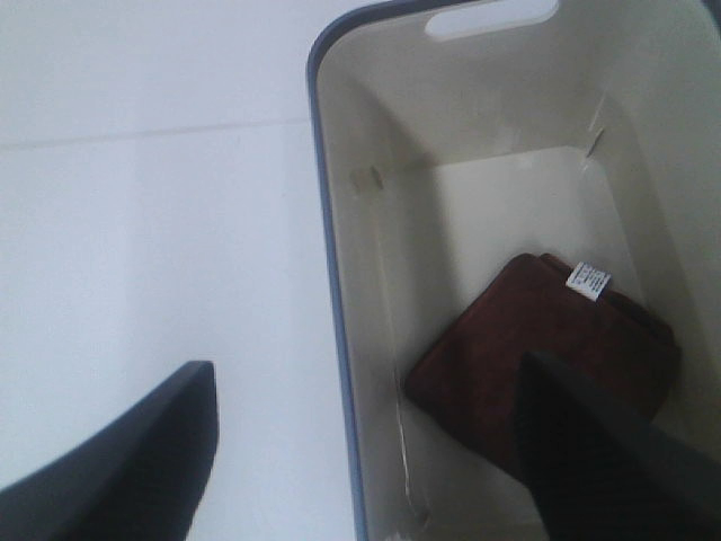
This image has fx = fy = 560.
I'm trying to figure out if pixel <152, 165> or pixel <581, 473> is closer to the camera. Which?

Pixel <581, 473>.

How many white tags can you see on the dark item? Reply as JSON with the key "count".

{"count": 1}

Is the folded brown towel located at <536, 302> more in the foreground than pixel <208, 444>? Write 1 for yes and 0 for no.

0

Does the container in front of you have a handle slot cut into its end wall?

Yes, there is a handle slot near the top of its end wall.

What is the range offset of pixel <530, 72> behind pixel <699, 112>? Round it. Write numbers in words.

Seven centimetres.

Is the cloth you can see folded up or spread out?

Folded up

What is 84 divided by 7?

12

